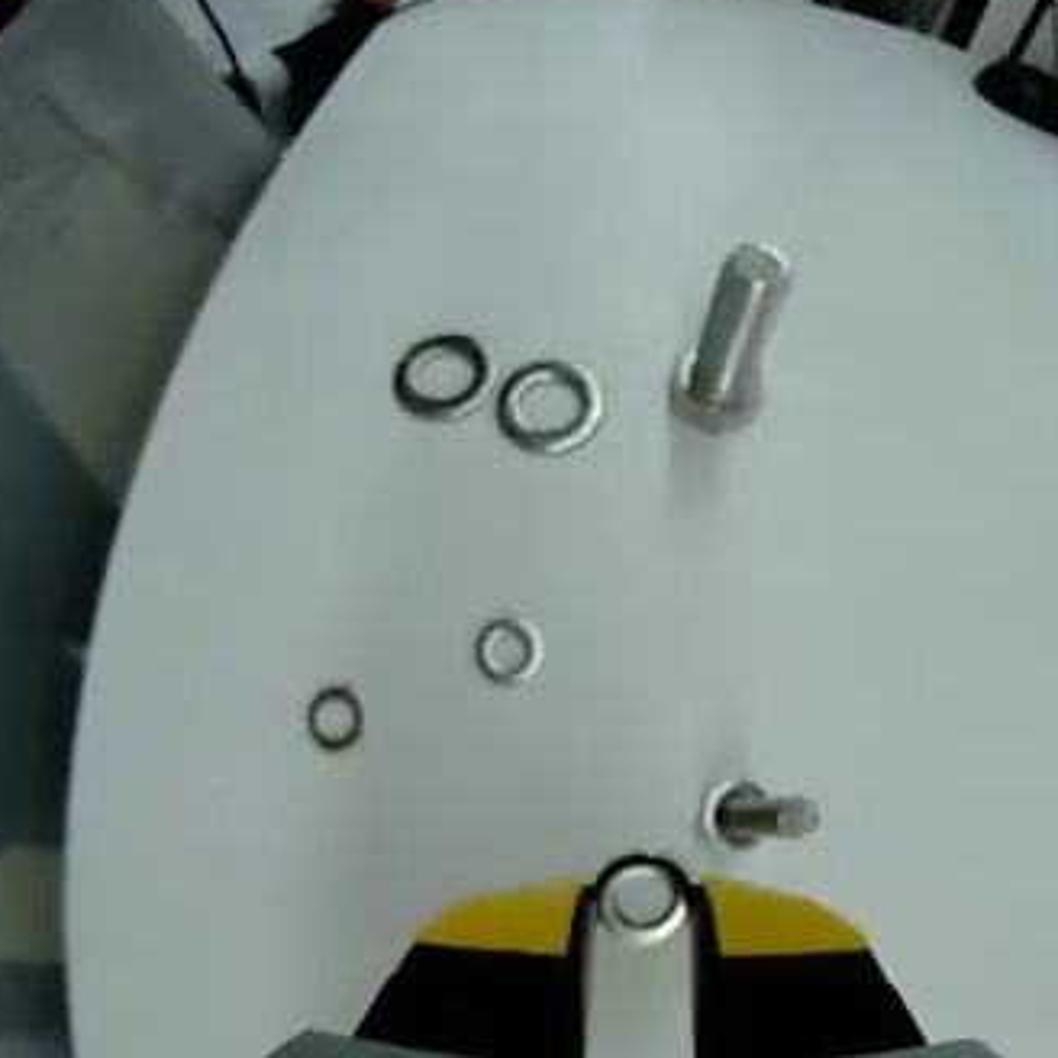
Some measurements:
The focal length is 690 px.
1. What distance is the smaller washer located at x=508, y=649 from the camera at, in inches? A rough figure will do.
Approx. 8 inches.
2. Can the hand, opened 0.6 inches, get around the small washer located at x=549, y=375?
No.
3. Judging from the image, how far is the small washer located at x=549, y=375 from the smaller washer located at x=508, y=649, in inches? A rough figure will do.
Approx. 4 inches.
